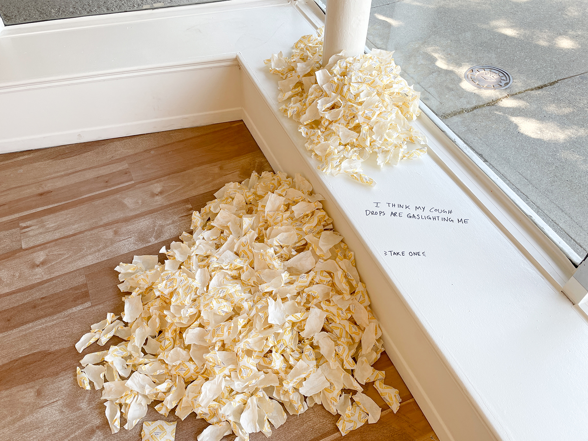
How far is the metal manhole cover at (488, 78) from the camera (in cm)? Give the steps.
Endpoints: (464, 76), (512, 78)
True size ≈ 14.5 cm
Apparent size = √((512 - 464)² + (78 - 76)²) = 48 px
Focal length ≈ 460 px
Depth = focal length · true size / apparent size = 460 · 14.5 / 48 = 139.0 cm
